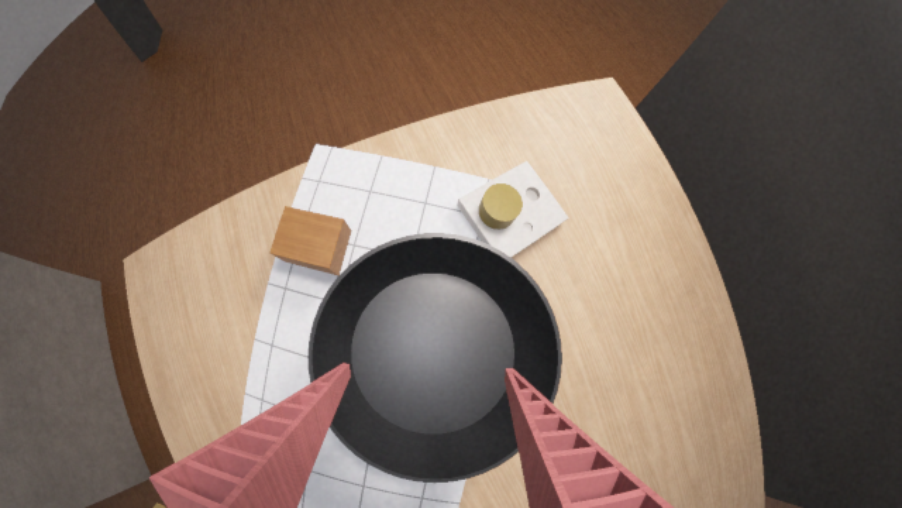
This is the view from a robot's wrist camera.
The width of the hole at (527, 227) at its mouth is 10 millimetres.
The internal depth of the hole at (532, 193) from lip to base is 7 millimetres.
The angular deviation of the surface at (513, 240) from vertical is 90°.
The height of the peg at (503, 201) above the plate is 22 millimetres.
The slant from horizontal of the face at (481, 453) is 81°.
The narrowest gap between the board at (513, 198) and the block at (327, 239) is 97 millimetres.
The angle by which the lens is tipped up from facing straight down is 14°.
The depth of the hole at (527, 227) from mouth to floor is 3 millimetres.
